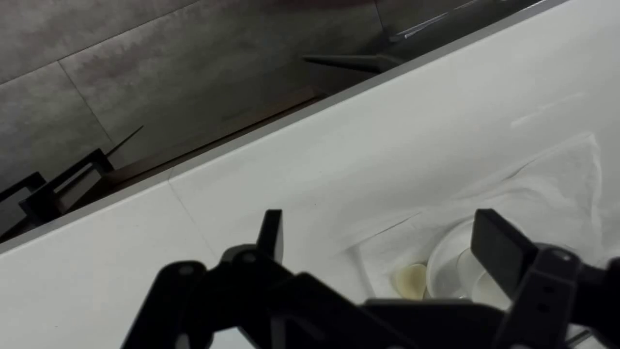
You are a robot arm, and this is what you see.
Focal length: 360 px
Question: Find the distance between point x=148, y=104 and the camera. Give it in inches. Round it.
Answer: Point x=148, y=104 sits about 41 inches away.

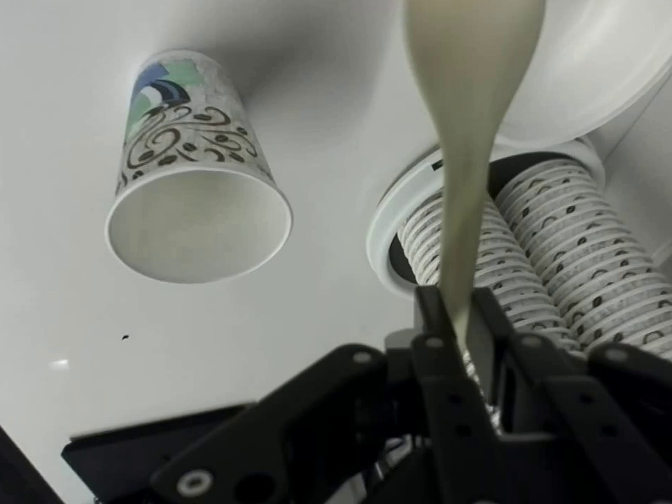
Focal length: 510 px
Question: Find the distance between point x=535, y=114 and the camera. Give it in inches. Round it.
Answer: Point x=535, y=114 sits about 14 inches away.

